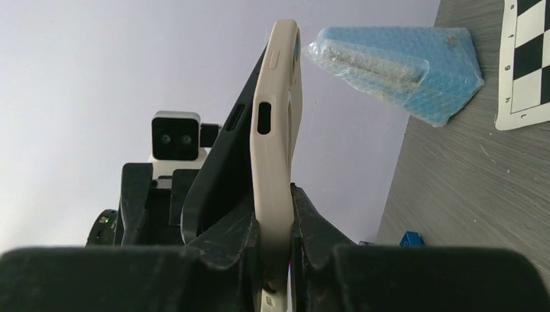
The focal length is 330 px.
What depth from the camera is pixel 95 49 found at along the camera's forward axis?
2.190 feet

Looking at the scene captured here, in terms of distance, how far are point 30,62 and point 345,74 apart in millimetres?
639

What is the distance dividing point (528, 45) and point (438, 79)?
9.7 cm

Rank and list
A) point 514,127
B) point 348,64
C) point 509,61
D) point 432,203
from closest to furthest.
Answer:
point 514,127 < point 509,61 < point 348,64 < point 432,203

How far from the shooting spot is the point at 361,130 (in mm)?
705

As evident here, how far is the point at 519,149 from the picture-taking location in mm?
325

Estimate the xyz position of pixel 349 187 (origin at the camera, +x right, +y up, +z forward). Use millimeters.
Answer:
(169, -72, 742)

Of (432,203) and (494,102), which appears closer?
(494,102)

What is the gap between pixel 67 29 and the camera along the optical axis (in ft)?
2.156

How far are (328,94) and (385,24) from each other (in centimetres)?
17.4

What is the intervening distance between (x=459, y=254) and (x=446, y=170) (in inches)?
18.72

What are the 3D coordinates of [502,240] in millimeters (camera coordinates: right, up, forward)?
(232, -86, 328)

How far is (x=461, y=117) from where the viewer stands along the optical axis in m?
0.438

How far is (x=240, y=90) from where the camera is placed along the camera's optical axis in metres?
0.688

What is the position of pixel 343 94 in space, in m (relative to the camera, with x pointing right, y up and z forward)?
(0.143, 0.128, 0.684)

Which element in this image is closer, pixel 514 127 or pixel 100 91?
pixel 514 127

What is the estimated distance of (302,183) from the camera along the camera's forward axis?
0.742 meters

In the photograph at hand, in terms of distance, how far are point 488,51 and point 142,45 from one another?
601 millimetres

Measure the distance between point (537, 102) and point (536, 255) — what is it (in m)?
0.143

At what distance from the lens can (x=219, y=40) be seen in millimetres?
661

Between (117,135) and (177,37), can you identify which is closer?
(177,37)

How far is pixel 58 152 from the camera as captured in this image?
2.392 ft

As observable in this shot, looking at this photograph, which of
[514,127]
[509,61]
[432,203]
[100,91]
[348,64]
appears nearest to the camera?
[514,127]
